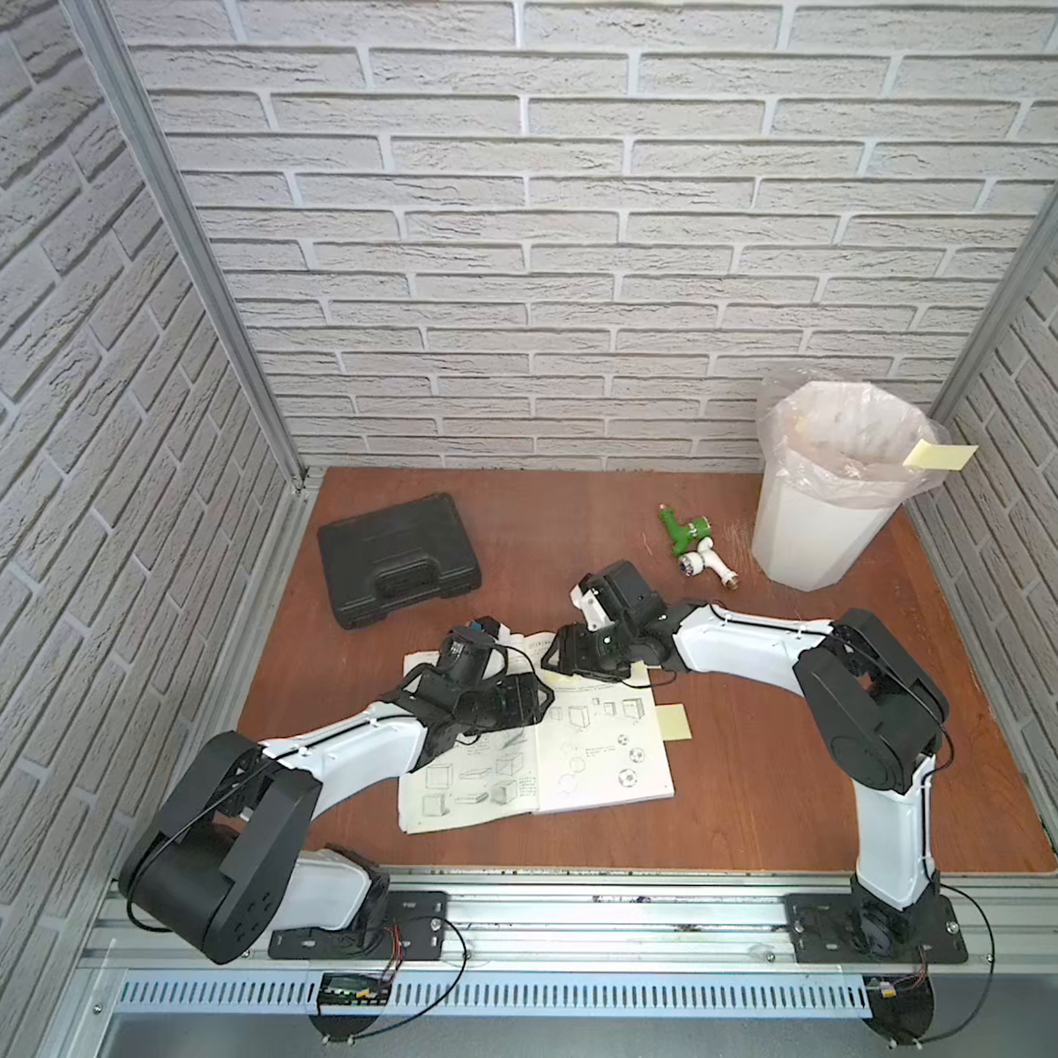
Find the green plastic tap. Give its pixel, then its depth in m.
(684, 538), 1.113 m
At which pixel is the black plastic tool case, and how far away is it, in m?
(376, 562), 1.023 m
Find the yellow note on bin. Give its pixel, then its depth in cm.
(927, 456), 88.3 cm
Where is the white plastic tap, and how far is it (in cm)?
(691, 563), 105.2 cm
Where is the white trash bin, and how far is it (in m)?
(826, 486), 0.845 m
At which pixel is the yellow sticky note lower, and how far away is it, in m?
(673, 719), 0.909 m
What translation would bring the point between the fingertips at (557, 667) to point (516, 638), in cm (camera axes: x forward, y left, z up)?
4.1, 6.4, 3.6
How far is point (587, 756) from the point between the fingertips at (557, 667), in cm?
13.3
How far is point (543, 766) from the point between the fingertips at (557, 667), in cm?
14.0
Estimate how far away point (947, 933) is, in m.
0.750
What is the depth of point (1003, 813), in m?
0.855
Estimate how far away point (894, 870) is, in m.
0.618
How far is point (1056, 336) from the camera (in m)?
0.890
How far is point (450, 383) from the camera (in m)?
1.109
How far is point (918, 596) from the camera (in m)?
1.067
